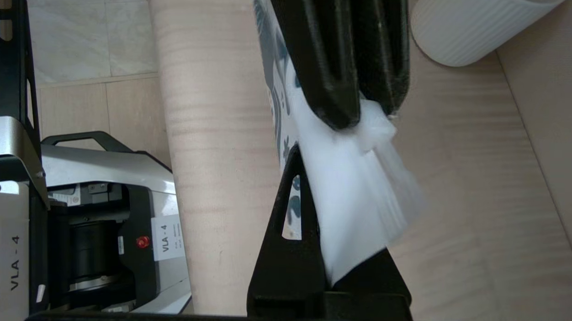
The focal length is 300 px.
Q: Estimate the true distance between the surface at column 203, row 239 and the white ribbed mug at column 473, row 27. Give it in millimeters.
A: Close to 301 millimeters.
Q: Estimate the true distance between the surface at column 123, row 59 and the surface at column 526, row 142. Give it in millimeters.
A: Close to 1282 millimeters.
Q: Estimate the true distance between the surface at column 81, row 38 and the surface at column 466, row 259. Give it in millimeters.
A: Close to 1437 millimeters.
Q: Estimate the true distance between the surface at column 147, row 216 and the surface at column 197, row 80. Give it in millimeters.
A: Close to 578 millimeters.
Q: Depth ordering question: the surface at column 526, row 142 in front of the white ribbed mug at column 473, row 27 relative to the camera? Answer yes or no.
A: No.
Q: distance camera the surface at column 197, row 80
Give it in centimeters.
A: Around 27.9 centimeters.
